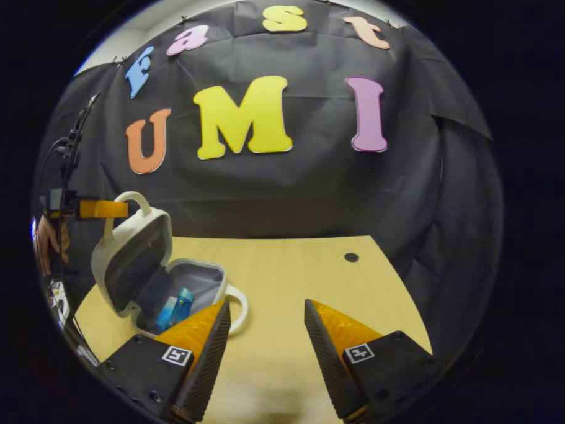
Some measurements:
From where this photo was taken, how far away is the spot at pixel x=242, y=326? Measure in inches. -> about 16.7 inches
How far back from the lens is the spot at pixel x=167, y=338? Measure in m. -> about 0.079 metres
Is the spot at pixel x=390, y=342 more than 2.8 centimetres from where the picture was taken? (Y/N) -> Y
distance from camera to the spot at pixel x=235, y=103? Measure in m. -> about 0.652 metres
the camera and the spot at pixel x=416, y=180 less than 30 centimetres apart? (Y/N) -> N
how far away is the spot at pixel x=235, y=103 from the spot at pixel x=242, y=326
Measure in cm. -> about 81.8 centimetres
